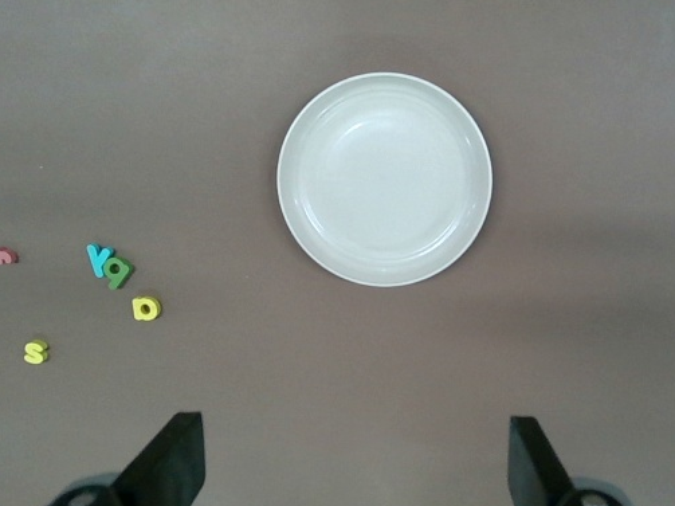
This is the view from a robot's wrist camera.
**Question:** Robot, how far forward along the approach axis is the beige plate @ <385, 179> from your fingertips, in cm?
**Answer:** 34.5

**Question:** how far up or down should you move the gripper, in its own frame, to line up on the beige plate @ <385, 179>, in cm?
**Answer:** 7.7 up

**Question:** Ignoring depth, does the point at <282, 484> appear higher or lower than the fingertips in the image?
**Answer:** lower

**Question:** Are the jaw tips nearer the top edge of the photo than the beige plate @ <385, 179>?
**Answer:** no

